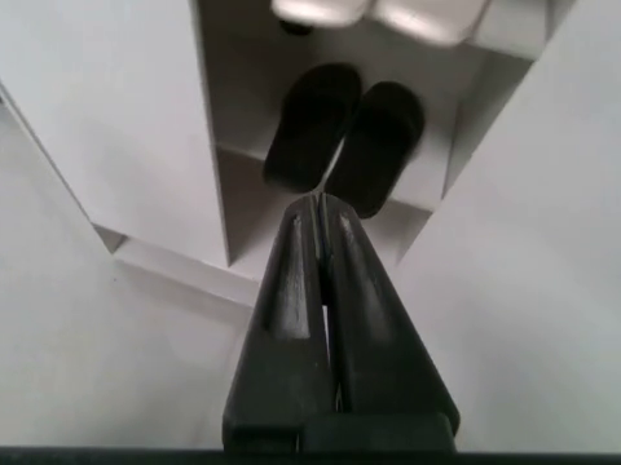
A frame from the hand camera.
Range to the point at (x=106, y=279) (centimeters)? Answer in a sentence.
The point at (x=106, y=279) has a depth from the camera of 88.6 centimeters.
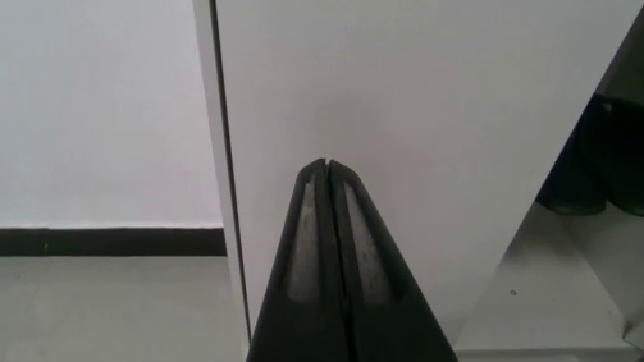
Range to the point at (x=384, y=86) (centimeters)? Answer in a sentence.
The point at (x=384, y=86) has a depth from the camera of 28.2 centimeters.
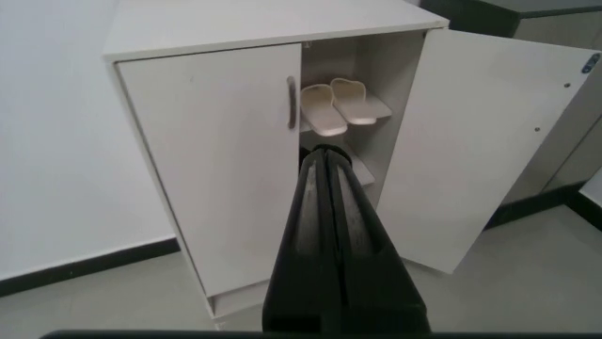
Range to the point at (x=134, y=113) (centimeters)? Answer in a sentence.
The point at (x=134, y=113) has a depth from the camera of 43.6 centimeters.
